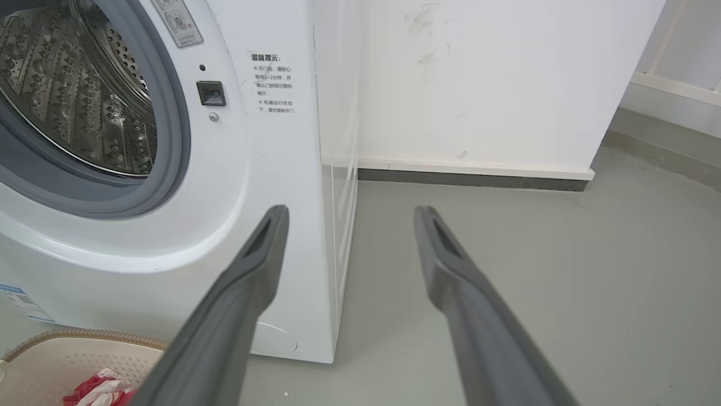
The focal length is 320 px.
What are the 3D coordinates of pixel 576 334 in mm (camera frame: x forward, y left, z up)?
(628, -415, -254)

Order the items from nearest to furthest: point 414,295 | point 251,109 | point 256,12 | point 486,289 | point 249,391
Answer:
point 486,289 → point 256,12 → point 251,109 → point 249,391 → point 414,295

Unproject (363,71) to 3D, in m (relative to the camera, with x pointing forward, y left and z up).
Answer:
(0.829, -0.006, 0.345)

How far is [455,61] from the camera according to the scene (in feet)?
2.596

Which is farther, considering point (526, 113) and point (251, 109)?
point (526, 113)

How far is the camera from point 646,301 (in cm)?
68.3

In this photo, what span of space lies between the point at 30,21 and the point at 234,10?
518 millimetres

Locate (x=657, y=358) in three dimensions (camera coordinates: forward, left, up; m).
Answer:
(0.588, -0.546, -0.286)

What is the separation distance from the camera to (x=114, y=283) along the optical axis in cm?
45.6

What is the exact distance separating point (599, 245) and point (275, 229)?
0.953m

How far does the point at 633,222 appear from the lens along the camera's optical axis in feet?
2.881

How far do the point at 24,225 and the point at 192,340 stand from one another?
0.573 metres

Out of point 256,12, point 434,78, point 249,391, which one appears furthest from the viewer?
point 434,78

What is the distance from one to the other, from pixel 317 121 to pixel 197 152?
0.469 feet

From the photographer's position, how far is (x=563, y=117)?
2.768 feet

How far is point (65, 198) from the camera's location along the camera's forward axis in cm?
38.9

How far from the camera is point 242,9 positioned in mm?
222

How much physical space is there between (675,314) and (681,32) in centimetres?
99.1

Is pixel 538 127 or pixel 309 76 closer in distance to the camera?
pixel 309 76

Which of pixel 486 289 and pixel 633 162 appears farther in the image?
pixel 633 162

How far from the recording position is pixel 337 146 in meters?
0.403

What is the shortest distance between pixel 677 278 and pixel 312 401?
0.839 metres

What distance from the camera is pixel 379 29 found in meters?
0.766
